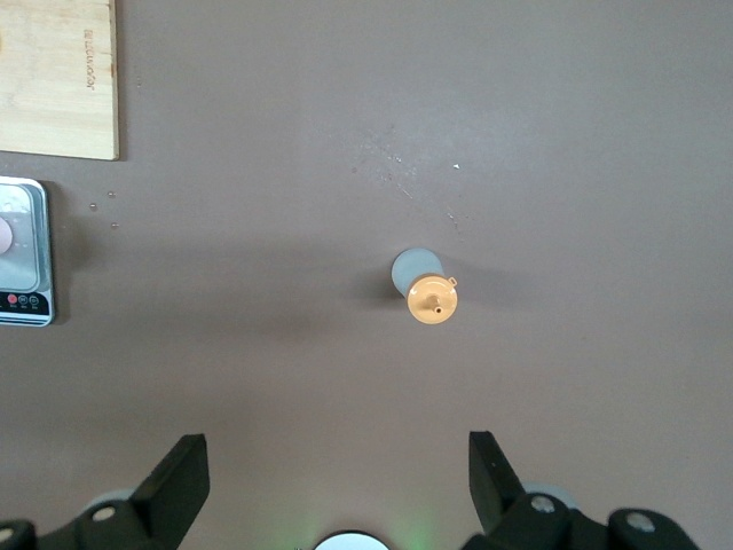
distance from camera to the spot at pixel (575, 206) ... 612 millimetres
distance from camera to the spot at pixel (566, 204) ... 611 millimetres
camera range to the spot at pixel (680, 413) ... 676 millimetres
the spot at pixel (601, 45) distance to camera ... 570 millimetres
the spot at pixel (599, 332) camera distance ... 649 millimetres
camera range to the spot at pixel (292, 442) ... 682 millimetres
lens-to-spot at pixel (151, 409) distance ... 669 millimetres
